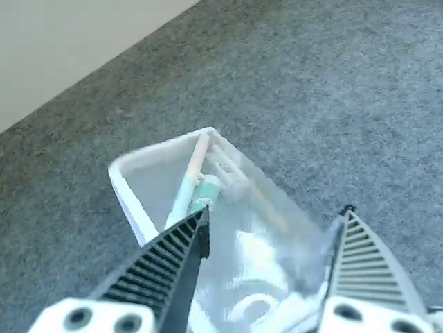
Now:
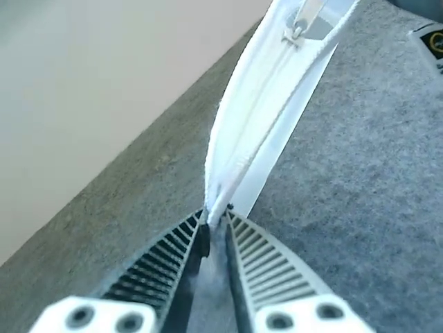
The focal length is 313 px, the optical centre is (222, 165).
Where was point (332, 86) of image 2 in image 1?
[293, 79]
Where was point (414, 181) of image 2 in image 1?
[339, 188]
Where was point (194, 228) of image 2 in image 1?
on the gripper
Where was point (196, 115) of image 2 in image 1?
[156, 70]
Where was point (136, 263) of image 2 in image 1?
on the gripper
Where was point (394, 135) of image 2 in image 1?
[334, 143]
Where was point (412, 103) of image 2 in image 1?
[354, 118]
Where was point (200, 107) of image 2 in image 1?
[161, 62]
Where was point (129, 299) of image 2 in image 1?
on the gripper
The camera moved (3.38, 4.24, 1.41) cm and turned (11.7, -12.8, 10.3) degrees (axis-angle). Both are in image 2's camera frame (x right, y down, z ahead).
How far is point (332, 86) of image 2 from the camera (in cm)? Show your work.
Same point in image 1: (293, 79)
Lens distortion: small
Without the rotation = (293, 79) rotated by (-11.7, 12.8, -10.3) degrees = (355, 123)
Disparity in y = 123 - 86 = 37 px
Pixels from centre = 123 - 165 = -42 px
Depth = (focal length * move down - pixels from centre * move ahead) / disparity = (313 * 4.24 - (-42) * 1.41) / 37 = (1327.12 - (-59.22)) / 37 = 1386.34 / 37 = 37.5 cm
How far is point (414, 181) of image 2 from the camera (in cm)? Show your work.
Same point in image 1: (339, 188)
Lens distortion: small
Without the rotation = (339, 188) rotated by (-11.7, 12.8, -10.3) degrees = (442, 229)
Disparity in y = 229 - 181 = 48 px
Pixels from centre = 229 - 165 = 64 px
Depth = (focal length * move down - pixels from centre * move ahead) / disparity = (313 * 4.24 - 64 * 1.41) / 48 = (1327.12 - 90.24) / 48 = 1236.88 / 48 = 25.8 cm
